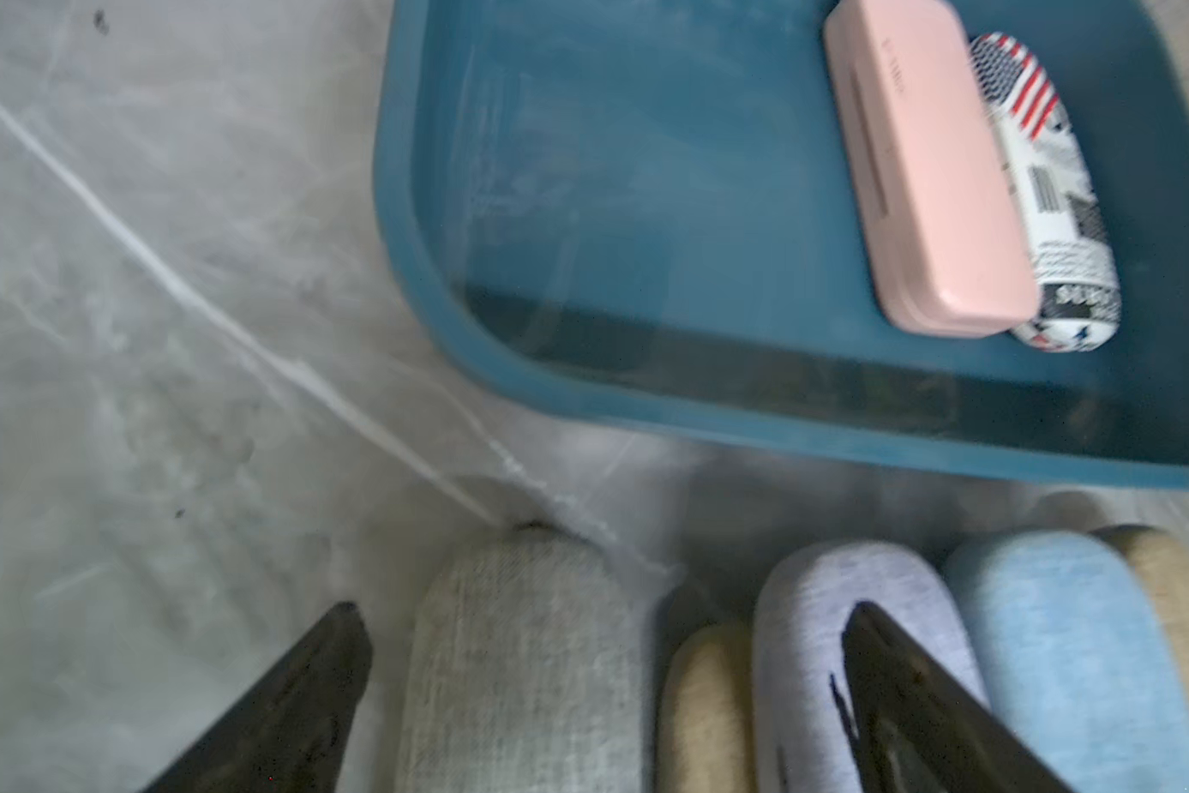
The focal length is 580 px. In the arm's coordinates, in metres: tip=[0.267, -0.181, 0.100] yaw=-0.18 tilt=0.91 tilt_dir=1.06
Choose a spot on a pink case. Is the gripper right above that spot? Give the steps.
Pink case: pixel (952, 270)
Spot straight below the gripper: (519, 611)
Error right in the picture ≈ 0.172 m
Error up in the picture ≈ 0.111 m
Picture right, in the arm's axes = (cos(yaw), sin(yaw)) = (cos(-0.18), sin(-0.18)) = (0.984, -0.179)
Picture up, in the arm's axes = (-sin(yaw), cos(yaw)) = (0.179, 0.984)
Move = error right * picture right + error up * picture up = 0.172 * (0.984, -0.179) + 0.111 * (0.179, 0.984) = (0.189, 0.078) m
Target = tip + move = (0.267, -0.181) + (0.189, 0.078) = (0.456, -0.103) m
Length of the move = sqrt(0.189^2 + 0.078^2) = 0.204 m
Lined up (within 0.02 m)? 0.204 >= 0.02, so no
